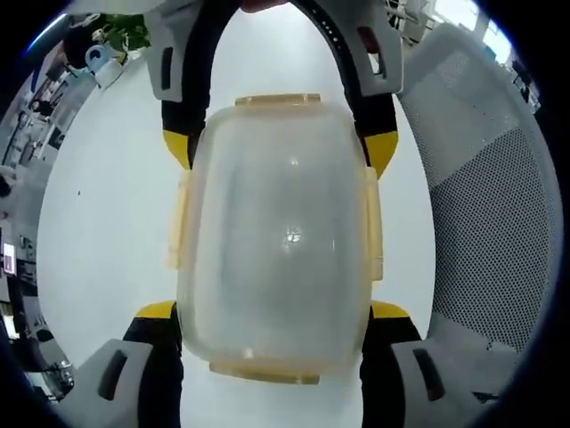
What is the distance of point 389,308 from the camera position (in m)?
0.083

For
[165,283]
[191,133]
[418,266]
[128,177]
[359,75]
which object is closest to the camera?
[359,75]

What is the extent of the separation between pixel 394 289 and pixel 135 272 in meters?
0.282

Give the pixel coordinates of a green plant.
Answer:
(125, 36)

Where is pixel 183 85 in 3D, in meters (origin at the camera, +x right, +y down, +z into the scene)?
(-0.054, -0.072, 0.075)

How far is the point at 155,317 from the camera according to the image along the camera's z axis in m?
0.068

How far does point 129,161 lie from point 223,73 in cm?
20.5

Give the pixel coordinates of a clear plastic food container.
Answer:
[276, 241]

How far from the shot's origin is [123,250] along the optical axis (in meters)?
0.180

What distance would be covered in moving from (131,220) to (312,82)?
0.302 metres

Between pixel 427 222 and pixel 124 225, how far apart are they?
0.362 meters

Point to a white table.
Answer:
(98, 223)

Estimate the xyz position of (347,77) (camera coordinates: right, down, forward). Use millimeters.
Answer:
(30, -62, 64)

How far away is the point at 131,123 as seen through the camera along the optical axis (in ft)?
0.786

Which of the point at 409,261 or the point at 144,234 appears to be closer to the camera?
the point at 409,261

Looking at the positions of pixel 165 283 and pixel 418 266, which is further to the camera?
pixel 165 283

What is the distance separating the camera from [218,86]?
22.6 cm

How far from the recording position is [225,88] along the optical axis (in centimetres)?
22.2

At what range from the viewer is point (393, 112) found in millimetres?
73

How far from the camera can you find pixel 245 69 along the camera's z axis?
0.760 feet
